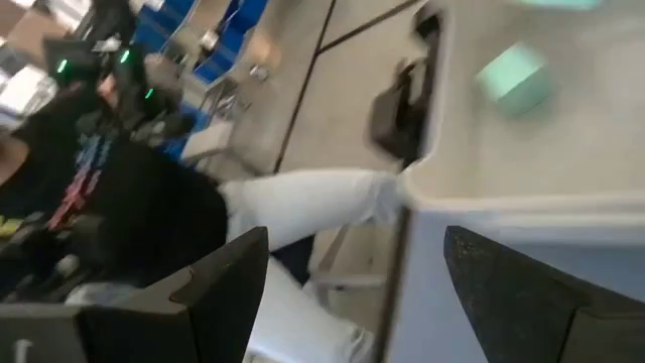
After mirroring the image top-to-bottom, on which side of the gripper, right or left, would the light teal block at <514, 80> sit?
right
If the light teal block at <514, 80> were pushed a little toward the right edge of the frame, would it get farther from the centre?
yes
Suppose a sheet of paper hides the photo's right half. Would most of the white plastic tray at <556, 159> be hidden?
yes
